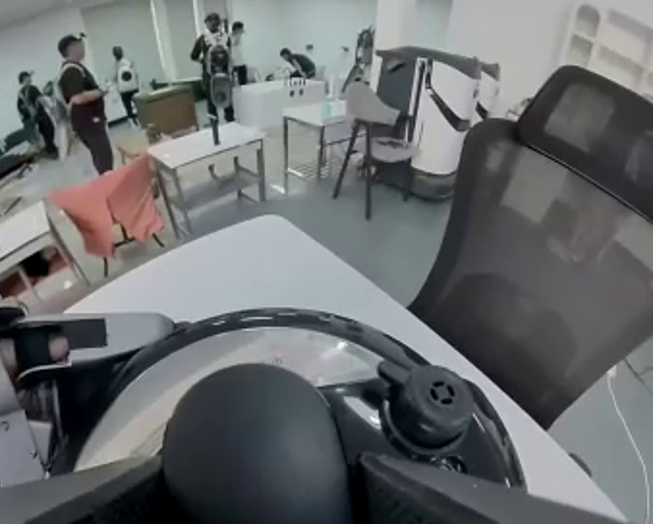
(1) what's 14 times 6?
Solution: 14 times 6 is 84.
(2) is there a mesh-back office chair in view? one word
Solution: Yes
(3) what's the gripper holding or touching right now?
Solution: It looks to be at the big rounded black knob of a clear lid with a black rim.
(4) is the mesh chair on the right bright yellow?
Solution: No, it's dark grey or black.
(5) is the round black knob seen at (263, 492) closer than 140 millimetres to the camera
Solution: yes
